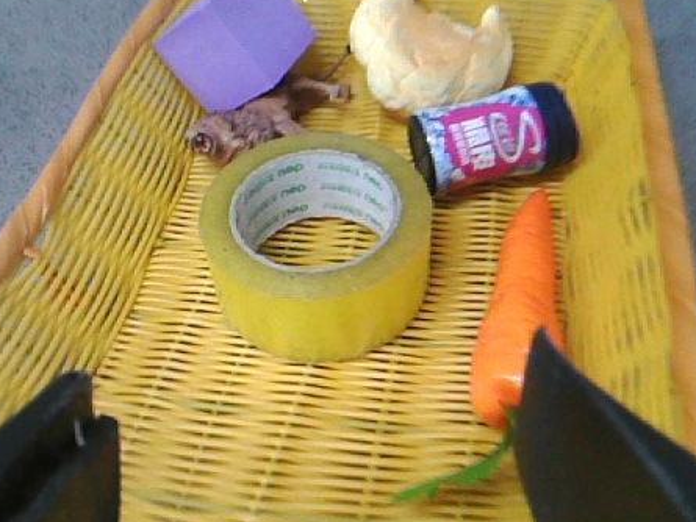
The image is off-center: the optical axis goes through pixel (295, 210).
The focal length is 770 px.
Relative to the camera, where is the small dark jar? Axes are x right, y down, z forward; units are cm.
10.4, -3.7, 39.7
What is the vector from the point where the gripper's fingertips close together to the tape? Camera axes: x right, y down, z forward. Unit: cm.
0.9, -1.2, 30.2
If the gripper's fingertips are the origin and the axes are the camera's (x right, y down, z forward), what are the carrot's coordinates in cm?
9.5, 0.7, 21.9
